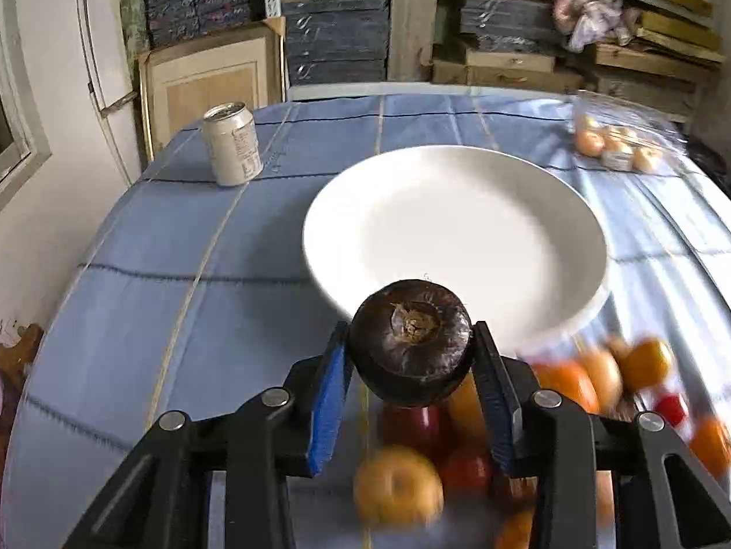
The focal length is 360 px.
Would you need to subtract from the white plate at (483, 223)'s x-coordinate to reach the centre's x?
Yes

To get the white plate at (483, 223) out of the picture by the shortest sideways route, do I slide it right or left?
Right

